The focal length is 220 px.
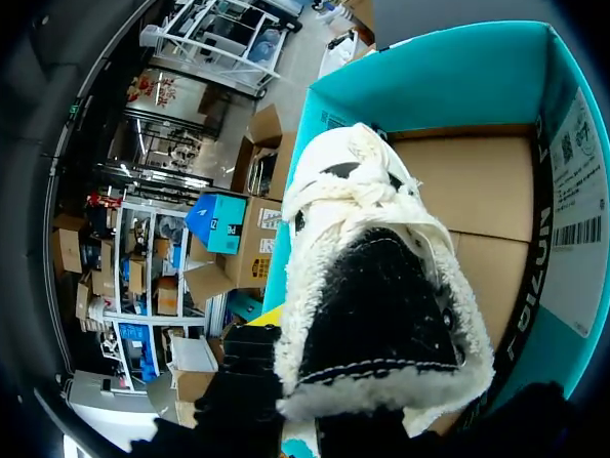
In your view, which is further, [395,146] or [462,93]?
[395,146]

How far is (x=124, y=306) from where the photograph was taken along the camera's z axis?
1.58 metres

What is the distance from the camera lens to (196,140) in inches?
109.06

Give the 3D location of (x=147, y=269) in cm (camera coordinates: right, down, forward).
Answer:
(-152.7, 40.5, 167.1)

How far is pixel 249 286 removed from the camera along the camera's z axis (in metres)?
1.13

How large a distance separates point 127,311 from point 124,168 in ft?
5.47

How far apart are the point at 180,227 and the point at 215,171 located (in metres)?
1.64

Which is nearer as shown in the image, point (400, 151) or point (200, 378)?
point (400, 151)

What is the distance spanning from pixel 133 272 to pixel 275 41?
3.42m

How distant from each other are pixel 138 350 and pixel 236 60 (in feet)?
12.50

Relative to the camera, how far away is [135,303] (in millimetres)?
1636

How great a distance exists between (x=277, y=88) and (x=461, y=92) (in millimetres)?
2921

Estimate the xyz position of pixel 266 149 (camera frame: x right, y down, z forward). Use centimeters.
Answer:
(-32.2, -66.7, 170.2)

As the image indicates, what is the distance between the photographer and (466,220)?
0.560ft

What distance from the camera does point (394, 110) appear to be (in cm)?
18.0

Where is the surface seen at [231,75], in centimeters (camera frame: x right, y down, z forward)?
(-103.3, -218.4, 237.6)

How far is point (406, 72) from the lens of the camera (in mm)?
122

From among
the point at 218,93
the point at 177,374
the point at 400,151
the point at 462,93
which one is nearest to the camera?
the point at 462,93

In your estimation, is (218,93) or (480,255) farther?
(218,93)

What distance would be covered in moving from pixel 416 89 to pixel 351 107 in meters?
0.07

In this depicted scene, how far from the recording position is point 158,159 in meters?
2.46

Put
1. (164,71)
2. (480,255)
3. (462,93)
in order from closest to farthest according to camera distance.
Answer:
(462,93)
(480,255)
(164,71)

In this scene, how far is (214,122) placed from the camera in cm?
278.2
